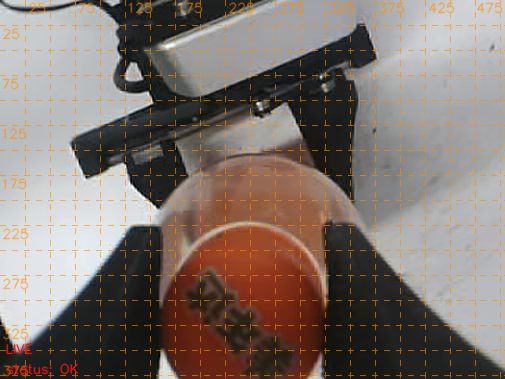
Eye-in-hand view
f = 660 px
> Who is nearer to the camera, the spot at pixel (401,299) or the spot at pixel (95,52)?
The spot at pixel (401,299)
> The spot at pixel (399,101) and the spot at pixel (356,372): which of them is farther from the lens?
The spot at pixel (399,101)
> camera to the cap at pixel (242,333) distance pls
0.109 meters
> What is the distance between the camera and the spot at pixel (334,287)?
0.104 meters
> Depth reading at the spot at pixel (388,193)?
0.346 meters
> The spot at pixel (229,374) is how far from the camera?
0.110 meters
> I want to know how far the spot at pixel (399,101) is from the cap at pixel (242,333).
0.255 meters
